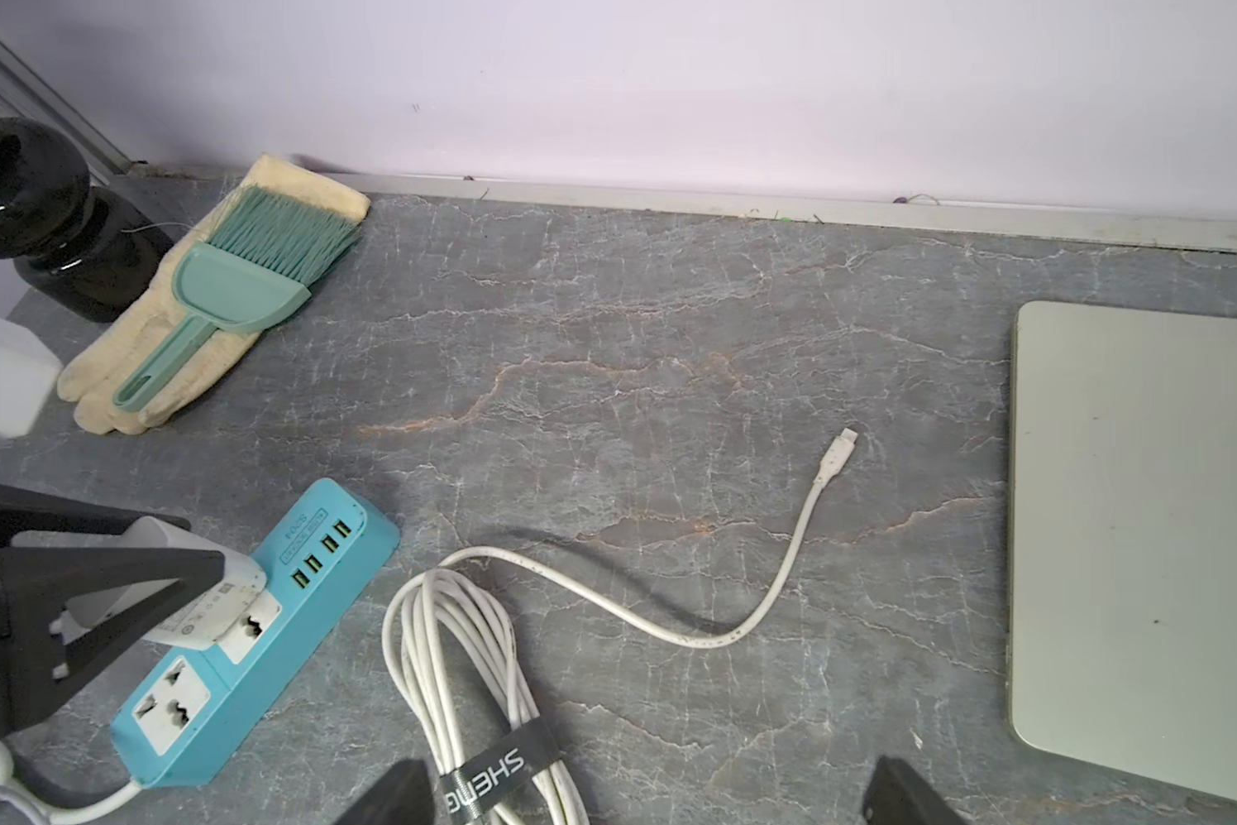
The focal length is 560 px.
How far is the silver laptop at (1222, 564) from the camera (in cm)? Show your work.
True span ≈ 21.4 cm
Opposite edges: (1219, 795), (1226, 319)
Span in pixels = √((1226 - 1219)² + (795 - 319)²) = 476 px
Depth = focal length · true span / span in pixels = 560 · 21.4 / 476 = 25.2 cm
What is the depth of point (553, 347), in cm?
36.0
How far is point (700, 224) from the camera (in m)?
0.376
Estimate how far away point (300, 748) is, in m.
0.293
